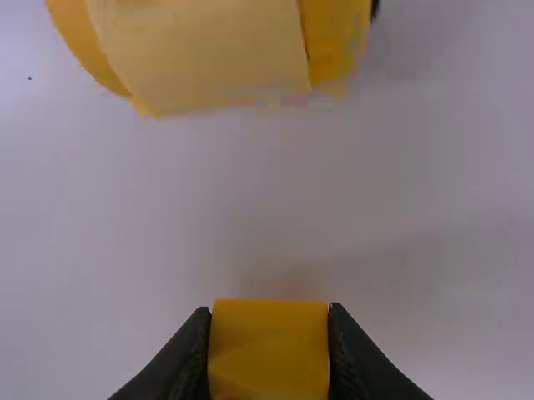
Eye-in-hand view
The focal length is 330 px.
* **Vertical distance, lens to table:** 9 cm
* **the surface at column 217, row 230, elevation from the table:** 0 cm
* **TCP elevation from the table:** 2 cm
